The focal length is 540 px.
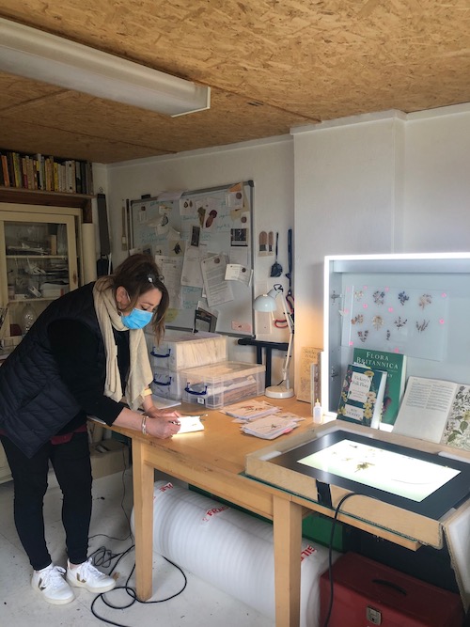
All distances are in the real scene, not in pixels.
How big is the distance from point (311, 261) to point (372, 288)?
0.42m

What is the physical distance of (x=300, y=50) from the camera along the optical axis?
5.17 ft

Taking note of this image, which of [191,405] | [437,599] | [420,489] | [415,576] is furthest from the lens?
[191,405]

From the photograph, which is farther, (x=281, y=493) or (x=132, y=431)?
(x=132, y=431)

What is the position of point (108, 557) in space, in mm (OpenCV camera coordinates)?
(-590, 1141, 2545)

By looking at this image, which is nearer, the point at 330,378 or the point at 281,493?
the point at 281,493

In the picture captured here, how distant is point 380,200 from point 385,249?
203mm

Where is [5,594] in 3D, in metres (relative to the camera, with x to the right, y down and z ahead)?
(-0.97, 1.18, 2.29)

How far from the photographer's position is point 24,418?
6.87 feet

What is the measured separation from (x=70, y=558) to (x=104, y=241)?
81.5 inches

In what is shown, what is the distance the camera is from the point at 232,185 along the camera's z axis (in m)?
2.95

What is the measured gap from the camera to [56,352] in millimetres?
2033

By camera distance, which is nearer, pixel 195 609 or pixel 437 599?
pixel 437 599

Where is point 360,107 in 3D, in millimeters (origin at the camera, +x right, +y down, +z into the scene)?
(500, -820, 2170)

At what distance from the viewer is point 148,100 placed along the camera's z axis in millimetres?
1832

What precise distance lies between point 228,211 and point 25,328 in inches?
63.3

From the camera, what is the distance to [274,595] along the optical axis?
199 centimetres

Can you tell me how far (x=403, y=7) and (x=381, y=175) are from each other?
3.20 feet

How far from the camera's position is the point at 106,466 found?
3.33 m

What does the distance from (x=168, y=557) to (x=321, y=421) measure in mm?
964

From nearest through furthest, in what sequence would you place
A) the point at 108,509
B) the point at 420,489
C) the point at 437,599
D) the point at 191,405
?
the point at 420,489 → the point at 437,599 → the point at 191,405 → the point at 108,509

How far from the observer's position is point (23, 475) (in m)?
2.21

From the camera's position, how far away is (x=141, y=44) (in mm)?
1554
